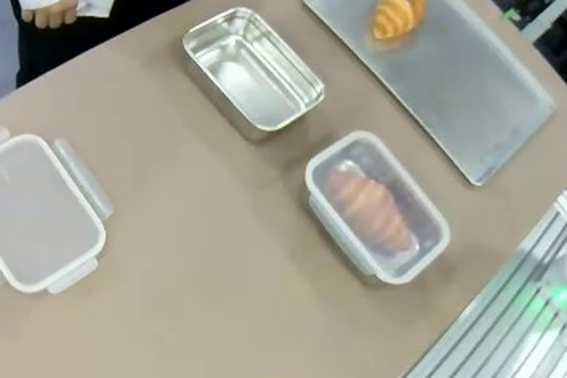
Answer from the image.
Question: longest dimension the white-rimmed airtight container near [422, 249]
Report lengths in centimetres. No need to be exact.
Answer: It's 20cm long.

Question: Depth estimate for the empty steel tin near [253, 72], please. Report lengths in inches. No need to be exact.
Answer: 32in, roughly.

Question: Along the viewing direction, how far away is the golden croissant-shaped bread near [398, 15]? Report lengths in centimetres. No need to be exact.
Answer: Around 86cm.

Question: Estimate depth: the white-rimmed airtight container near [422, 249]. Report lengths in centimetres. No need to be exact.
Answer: The camera is 74cm from the white-rimmed airtight container near [422, 249].

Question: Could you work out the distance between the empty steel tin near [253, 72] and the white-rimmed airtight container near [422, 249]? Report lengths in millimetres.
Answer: Close to 340mm.

